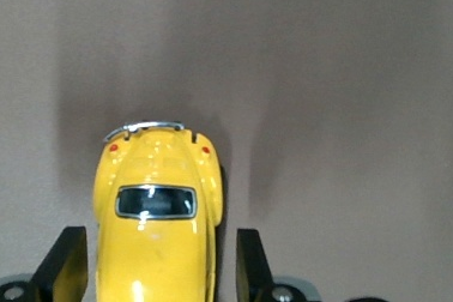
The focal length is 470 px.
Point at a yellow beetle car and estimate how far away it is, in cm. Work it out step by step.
Position in the image: (158, 195)
Edges: (98, 244), (215, 246)
Apparent size = √((215 − 98)² + (246 − 244)²) = 117 px
True size ≈ 4.1 cm
Depth = focal length × true size / apparent size = 470 × 4.1 / 117 = 16.5 cm
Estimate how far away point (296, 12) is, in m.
0.179
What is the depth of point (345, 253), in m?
0.185
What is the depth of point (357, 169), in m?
0.183
